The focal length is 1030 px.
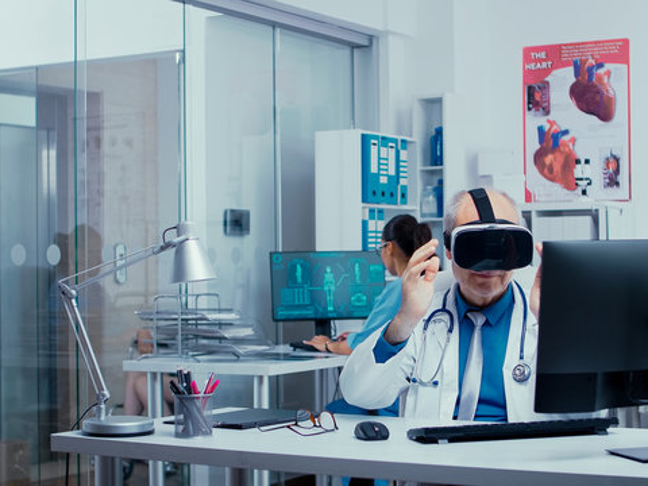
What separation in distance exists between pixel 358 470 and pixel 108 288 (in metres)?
2.70

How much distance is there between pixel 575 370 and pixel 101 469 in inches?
44.9

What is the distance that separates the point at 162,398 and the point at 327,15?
220 centimetres

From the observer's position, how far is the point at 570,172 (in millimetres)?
5894

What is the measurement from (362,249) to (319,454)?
3400 mm

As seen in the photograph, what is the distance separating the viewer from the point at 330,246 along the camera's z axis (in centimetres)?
538

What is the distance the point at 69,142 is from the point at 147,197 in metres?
0.50

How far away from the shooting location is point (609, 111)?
5.78m

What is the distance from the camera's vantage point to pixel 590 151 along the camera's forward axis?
5844 millimetres

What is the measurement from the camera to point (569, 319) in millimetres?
1936

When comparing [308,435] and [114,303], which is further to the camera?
[114,303]

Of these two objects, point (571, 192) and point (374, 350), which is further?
point (571, 192)

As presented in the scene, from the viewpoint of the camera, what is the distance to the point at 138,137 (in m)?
4.60

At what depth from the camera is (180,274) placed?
8.10 feet

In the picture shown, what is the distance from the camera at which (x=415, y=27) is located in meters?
6.07

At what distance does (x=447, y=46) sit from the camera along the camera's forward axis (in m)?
5.92

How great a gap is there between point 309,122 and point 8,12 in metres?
2.08

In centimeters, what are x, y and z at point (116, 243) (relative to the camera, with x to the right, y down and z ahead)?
(-89, 0, 446)

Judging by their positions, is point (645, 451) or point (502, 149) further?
point (502, 149)

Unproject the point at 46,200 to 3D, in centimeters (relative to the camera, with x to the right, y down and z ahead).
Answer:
(-113, -17, 421)

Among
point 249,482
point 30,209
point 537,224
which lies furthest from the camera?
point 537,224

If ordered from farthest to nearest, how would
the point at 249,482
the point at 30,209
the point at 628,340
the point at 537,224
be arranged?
the point at 537,224 > the point at 30,209 > the point at 249,482 > the point at 628,340

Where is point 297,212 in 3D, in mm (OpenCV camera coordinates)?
(-145, -168, 5681)
